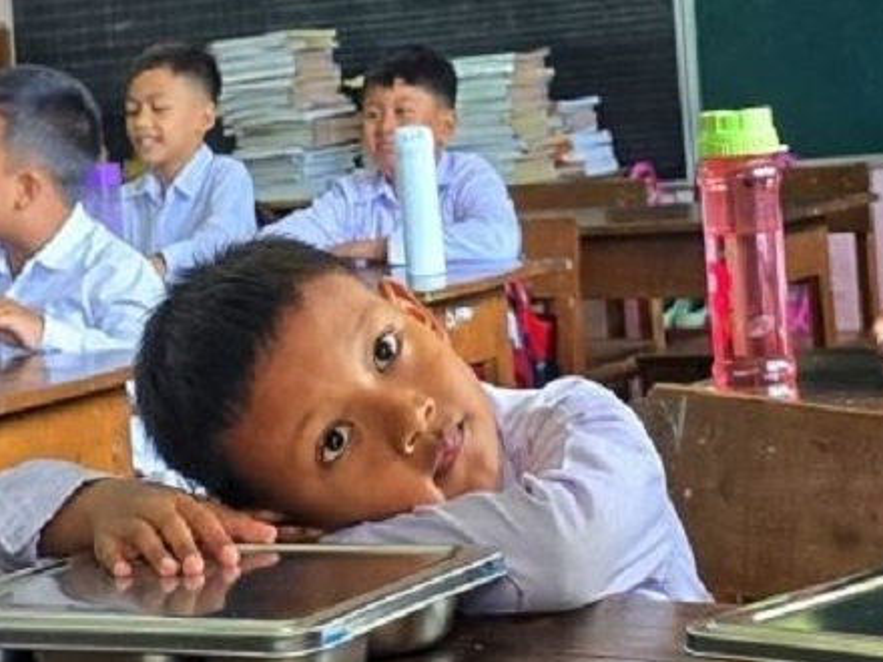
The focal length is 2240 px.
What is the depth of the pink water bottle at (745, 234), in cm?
236.1
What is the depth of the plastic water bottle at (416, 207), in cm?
405.5
